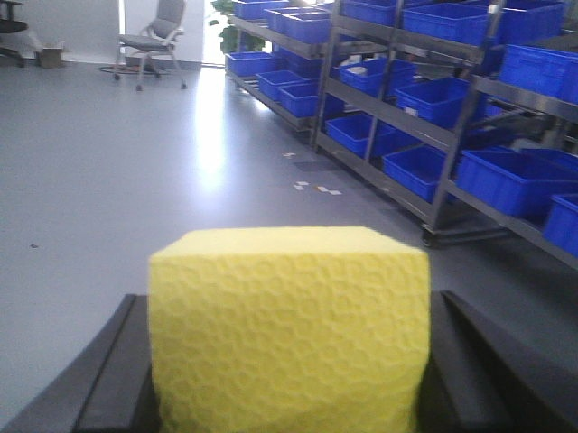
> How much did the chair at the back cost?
The photo can't tell me what the chair cost.
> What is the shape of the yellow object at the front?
Blocky, with rounded corners
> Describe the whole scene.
A yellow object fills the lower middle of the view, with dark gripper parts on both sides of it. Behind it is a wide, shiny grey floor, with shelves of blue bins along the right. A chair stands near the far wall.
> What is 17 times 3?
It's 51
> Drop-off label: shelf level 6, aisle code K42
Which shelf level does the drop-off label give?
The label gives shelf level 6.
> So how far away from us is the yellow foam block at x=289, y=329 in this picture? (in centimeters) A rough figure will do. Write numbers in words.
Eight centimetres
> Tell me: the point at x=157, y=337 or the point at x=540, y=335, which is nearer the camera?
The point at x=157, y=337
